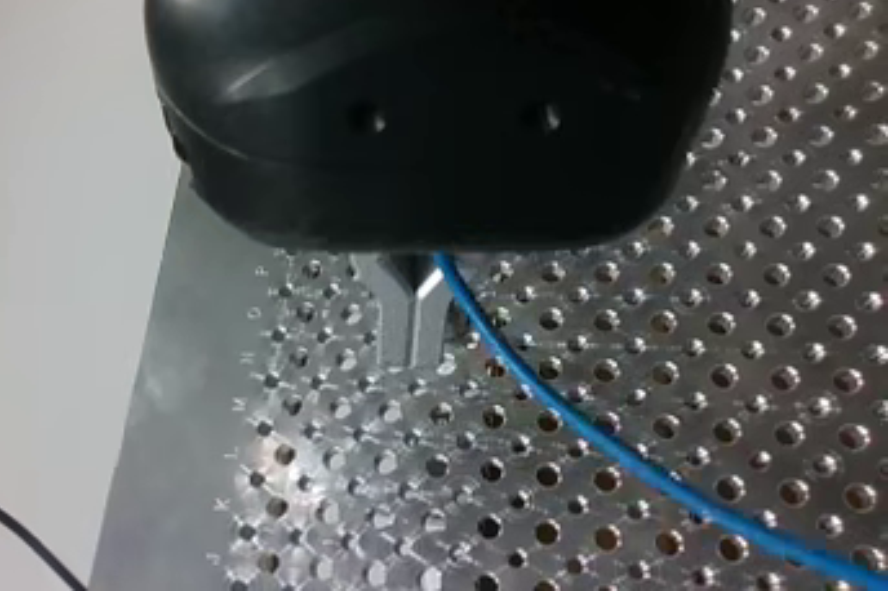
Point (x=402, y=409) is 0.000 m above the tabletop.
